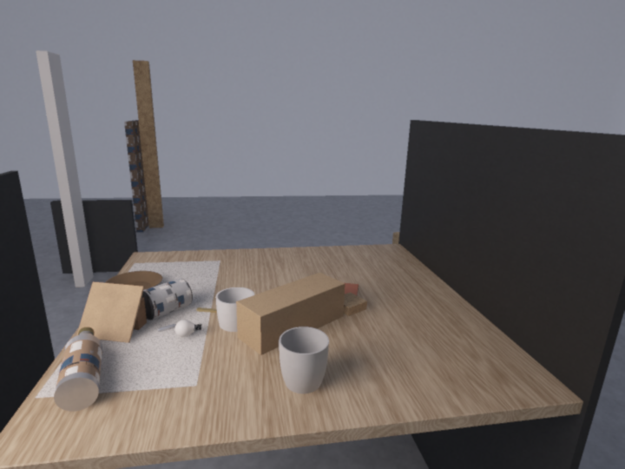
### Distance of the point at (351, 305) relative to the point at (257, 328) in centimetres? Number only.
28.4

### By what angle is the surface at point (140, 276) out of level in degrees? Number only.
32

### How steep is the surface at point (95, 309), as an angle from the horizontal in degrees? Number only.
52

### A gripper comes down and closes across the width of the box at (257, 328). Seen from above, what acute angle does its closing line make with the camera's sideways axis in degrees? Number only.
47

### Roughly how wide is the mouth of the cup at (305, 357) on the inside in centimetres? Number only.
8.6

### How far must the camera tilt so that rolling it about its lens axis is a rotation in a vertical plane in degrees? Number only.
17

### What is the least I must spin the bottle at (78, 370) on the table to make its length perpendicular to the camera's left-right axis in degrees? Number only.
25

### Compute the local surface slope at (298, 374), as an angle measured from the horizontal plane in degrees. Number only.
85

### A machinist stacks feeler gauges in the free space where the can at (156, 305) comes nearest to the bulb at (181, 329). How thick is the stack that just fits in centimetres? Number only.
7.4

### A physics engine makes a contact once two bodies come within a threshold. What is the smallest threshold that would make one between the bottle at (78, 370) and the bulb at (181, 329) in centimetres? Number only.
14.5

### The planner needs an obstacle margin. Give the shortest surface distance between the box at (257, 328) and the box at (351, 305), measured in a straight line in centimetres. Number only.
1.2

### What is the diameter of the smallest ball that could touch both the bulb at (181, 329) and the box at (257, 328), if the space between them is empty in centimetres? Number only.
8.0

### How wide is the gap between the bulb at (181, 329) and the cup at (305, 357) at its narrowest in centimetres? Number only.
23.3

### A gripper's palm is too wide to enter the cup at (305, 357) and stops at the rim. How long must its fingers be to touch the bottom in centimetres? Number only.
8.3

